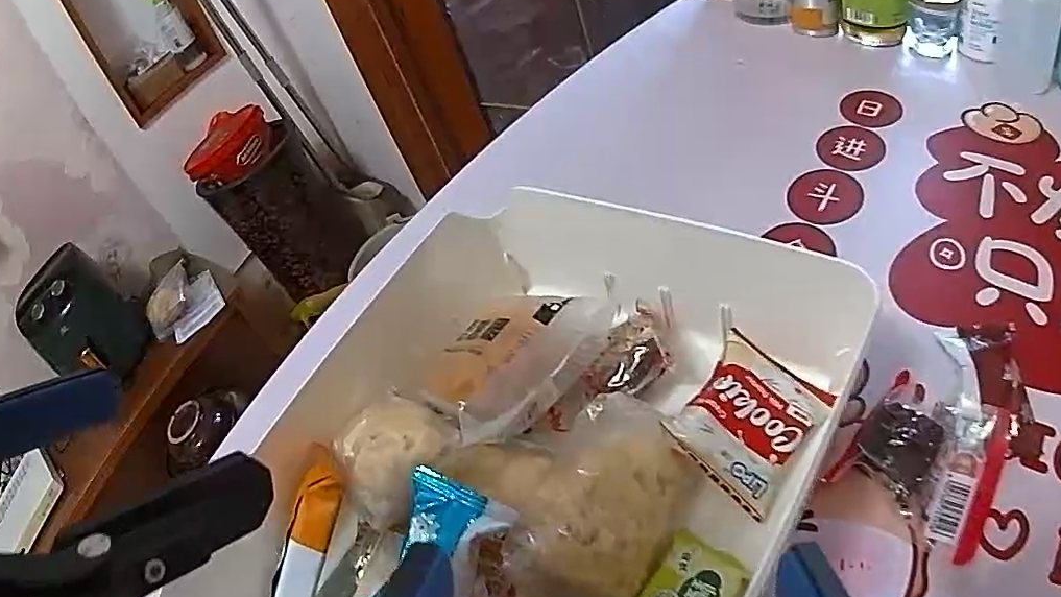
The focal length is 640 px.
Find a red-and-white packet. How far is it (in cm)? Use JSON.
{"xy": [758, 409], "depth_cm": 31.4}
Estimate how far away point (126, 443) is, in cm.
103.4
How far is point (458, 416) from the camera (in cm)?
30.2
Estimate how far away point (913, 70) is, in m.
0.512
